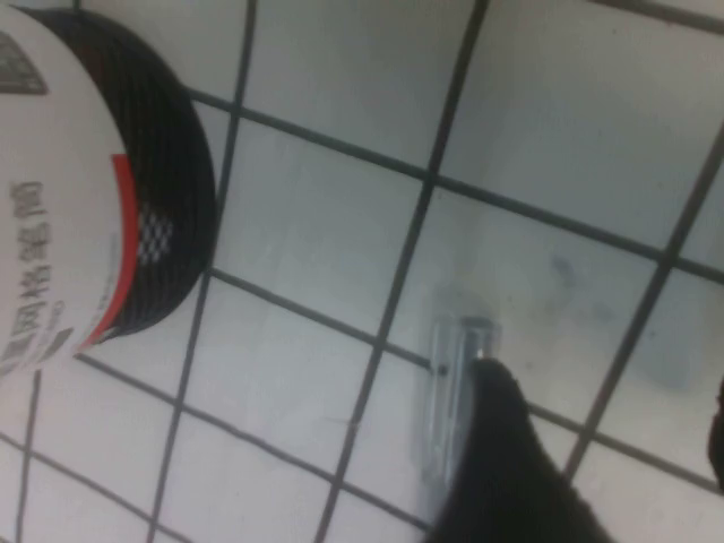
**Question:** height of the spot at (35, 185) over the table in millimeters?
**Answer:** ~54 millimeters

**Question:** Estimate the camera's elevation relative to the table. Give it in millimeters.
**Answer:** ~141 millimeters

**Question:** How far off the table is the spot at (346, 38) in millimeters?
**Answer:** ~0 millimeters

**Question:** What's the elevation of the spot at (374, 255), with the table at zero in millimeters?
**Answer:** ~0 millimeters

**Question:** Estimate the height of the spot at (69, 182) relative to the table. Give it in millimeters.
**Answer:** ~46 millimeters

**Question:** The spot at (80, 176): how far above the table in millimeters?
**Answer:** ~43 millimeters

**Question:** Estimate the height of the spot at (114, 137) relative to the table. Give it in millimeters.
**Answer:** ~31 millimeters

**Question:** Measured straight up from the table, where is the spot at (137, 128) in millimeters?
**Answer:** ~22 millimeters

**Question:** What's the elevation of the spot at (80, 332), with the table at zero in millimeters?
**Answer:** ~41 millimeters

